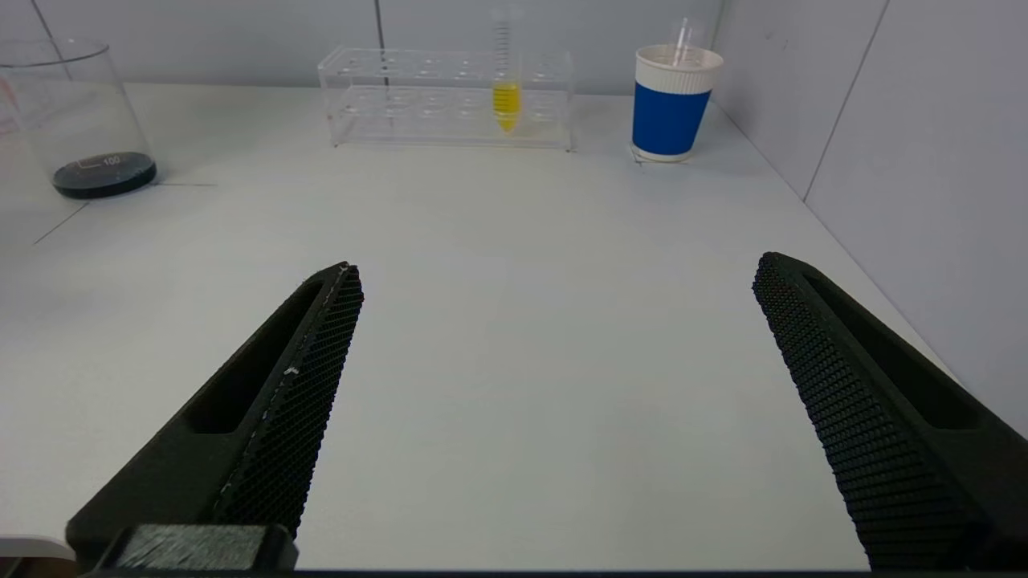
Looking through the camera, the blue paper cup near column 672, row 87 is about 0.45 meters away.
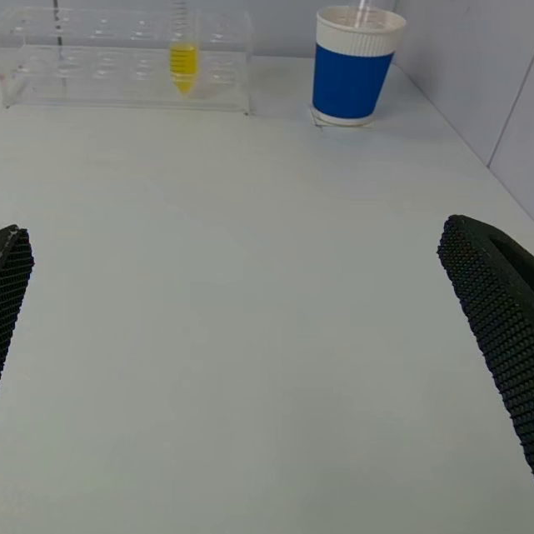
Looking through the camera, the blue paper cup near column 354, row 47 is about 0.45 meters away.
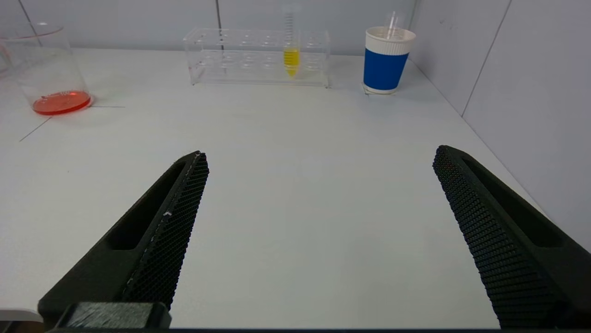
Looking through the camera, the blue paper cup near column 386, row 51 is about 0.45 meters away.
